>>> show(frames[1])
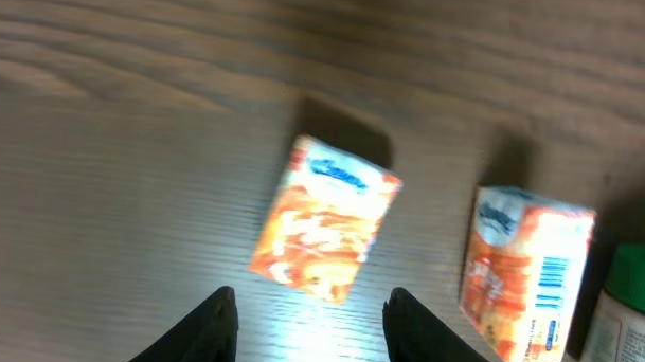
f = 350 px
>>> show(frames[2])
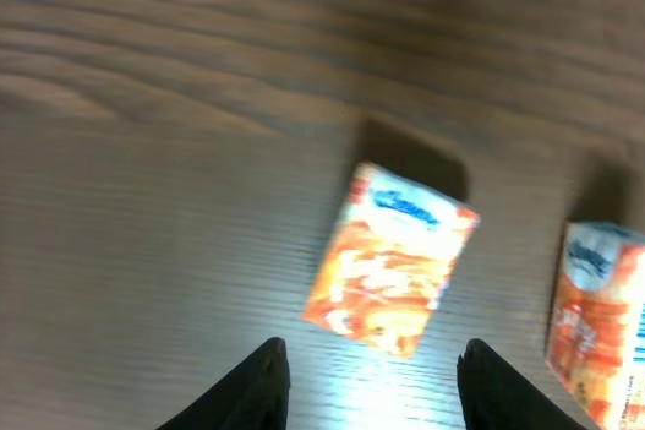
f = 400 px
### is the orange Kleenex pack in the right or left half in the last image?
right

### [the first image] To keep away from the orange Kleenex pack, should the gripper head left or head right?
left

